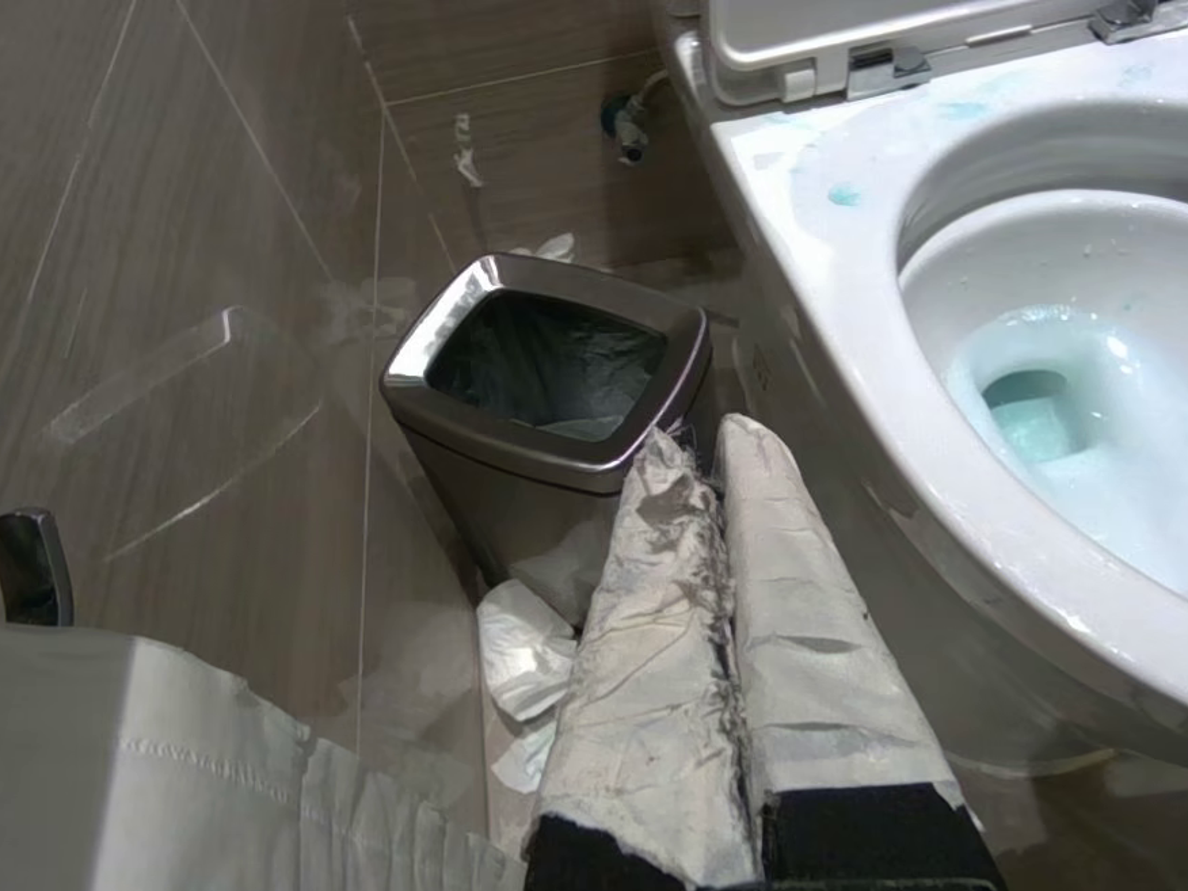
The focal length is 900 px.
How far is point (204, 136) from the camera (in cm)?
47.1
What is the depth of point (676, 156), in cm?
100.2
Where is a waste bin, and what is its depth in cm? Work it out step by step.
Location: (547, 364)
Edge pixels: (462, 535), (600, 273)
Size in pixels = √((600 − 462)² + (535 − 273)²) = 296 px
Real size ≈ 23.7 cm
Distance = focal length × real size ÷ size in pixels = 900 × 23.7 ÷ 296 = 72.1 cm
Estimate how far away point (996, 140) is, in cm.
54.0
